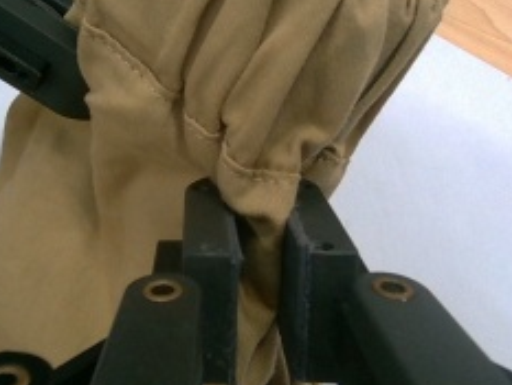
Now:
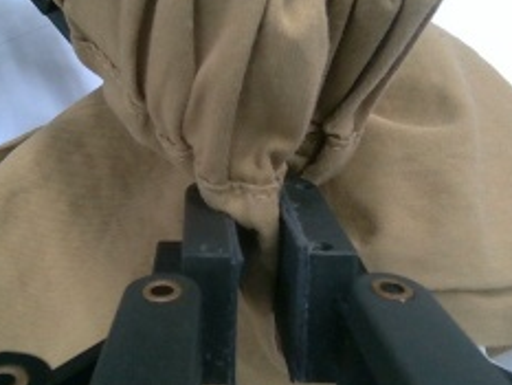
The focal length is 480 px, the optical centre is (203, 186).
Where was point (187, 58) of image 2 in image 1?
moved
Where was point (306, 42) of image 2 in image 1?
moved
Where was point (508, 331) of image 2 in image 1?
out of view
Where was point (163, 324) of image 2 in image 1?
on the gripper
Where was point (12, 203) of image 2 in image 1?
out of view
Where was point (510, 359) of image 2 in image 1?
out of view
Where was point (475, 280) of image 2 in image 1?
out of view
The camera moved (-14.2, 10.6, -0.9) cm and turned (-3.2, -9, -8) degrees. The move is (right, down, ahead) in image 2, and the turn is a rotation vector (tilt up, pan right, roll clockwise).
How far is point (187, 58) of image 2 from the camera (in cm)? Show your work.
Match in image 1: it moved, so can't triangulate
Depth by eye ≈ 8.3 cm
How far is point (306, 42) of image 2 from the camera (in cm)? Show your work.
Match in image 1: it moved, so can't triangulate
Depth by eye ≈ 7.7 cm
